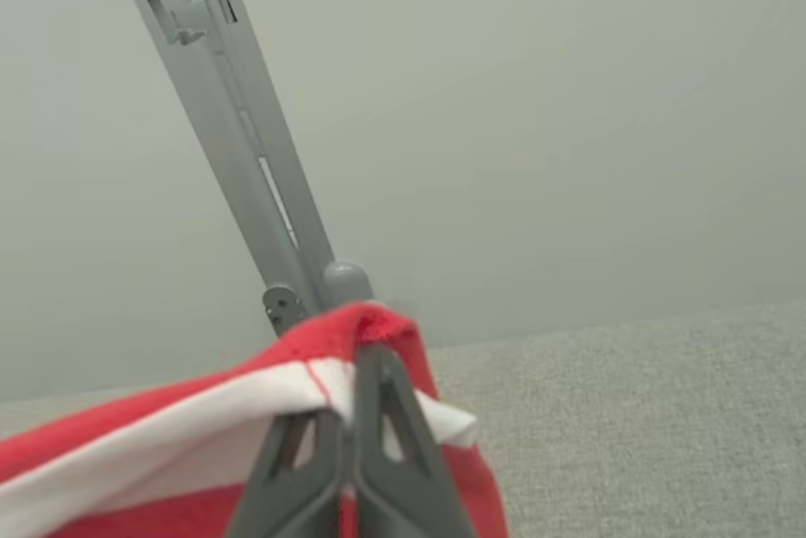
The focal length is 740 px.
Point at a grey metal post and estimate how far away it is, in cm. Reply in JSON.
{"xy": [199, 55], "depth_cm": 49.3}
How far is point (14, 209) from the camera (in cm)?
59.8
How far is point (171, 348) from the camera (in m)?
0.66
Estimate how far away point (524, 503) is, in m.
0.25
